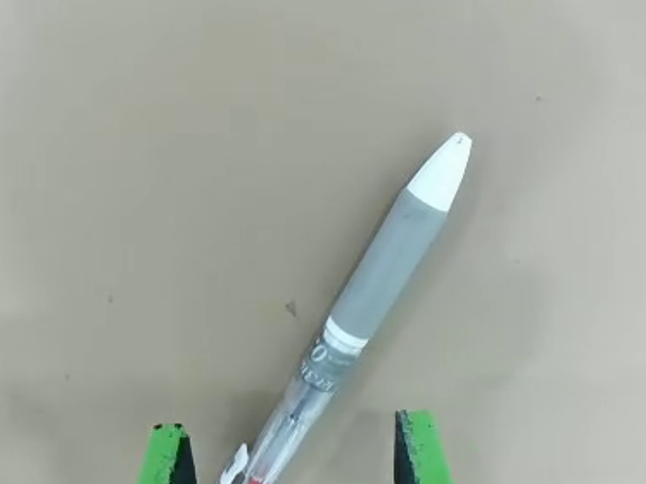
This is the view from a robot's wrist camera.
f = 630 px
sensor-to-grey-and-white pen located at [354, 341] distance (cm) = 14.7
